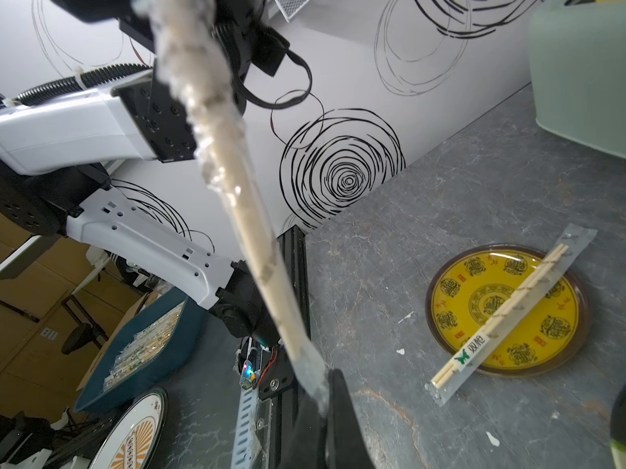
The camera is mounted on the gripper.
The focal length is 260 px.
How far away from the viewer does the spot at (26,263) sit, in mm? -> Approx. 768 mm
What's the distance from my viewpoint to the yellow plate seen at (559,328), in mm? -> Approx. 241 mm
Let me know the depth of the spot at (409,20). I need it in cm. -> Approx. 51 cm
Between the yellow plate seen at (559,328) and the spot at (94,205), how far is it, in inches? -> Approx. 21 in
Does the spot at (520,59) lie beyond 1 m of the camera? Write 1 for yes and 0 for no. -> 0
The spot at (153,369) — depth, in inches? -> Approx. 23 in
